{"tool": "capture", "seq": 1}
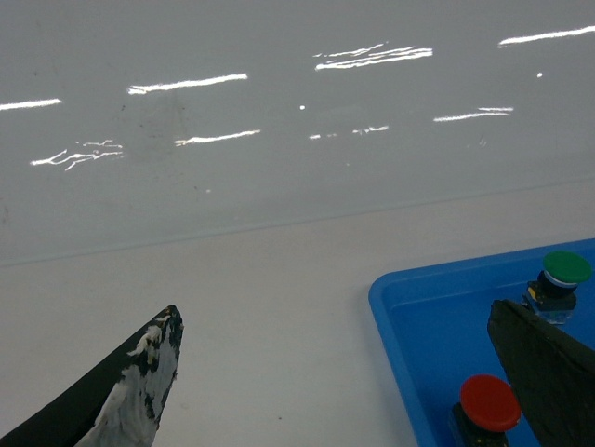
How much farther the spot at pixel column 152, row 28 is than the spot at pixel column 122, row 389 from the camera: 377 mm.
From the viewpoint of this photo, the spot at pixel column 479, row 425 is 250 mm away.
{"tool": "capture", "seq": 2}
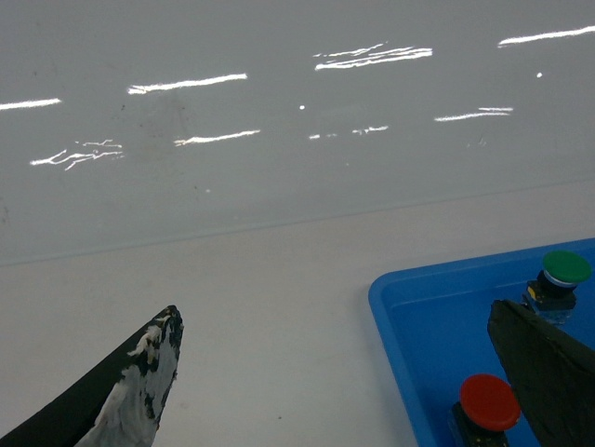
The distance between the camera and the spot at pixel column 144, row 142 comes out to 502 mm.
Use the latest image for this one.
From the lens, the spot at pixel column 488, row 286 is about 421 mm away.
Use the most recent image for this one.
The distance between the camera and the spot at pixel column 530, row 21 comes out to 498 mm.
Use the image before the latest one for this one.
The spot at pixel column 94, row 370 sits 75 mm from the camera.
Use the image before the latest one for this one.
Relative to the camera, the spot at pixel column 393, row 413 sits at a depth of 329 mm.
